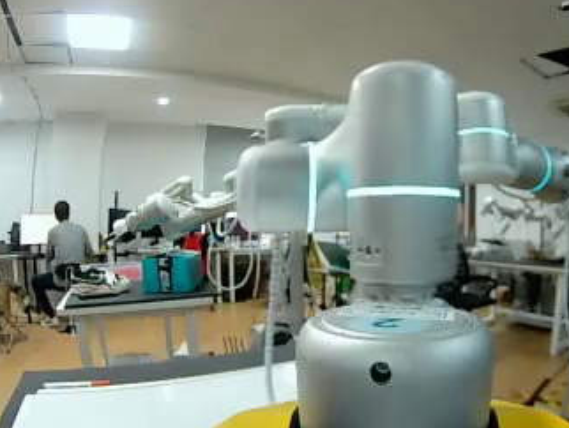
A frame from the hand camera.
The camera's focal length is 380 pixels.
Do you think pixel (515, 299) or pixel (322, 85) is closer to the camera? Answer in a sentence.
Answer:
Pixel (515, 299) is the nearer one.
How far from the camera would you say pixel (331, 36) is? Answer in a sentence.
Answer:
Pixel (331, 36) sits about 2.95 m away.
Which one is closer up, pixel (566, 119) or pixel (211, 140)? Answer in a sentence.
Answer:
It looks like pixel (566, 119) is nearer.
What's the camera's distance to pixel (188, 412)? Tell me briefly.
Answer:
0.50 m.
Distance of pixel (113, 117) from the lens? Answer in a sentence.
Answer:
The camera is 4.54 m from pixel (113, 117).
